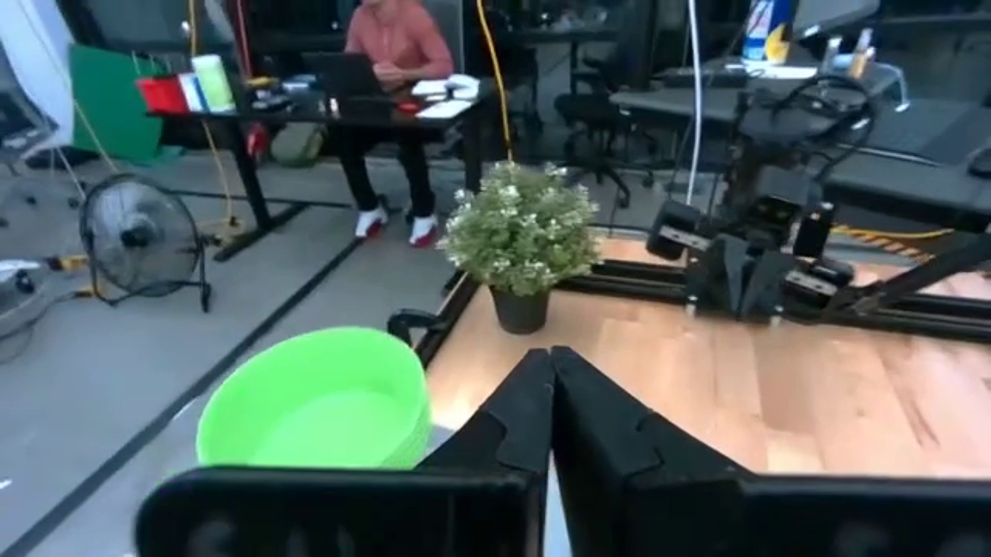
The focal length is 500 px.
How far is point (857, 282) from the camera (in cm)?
69.1
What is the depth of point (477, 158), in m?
2.17
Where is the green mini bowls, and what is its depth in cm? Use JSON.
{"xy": [318, 406], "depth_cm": 31.2}
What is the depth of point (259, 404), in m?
0.29
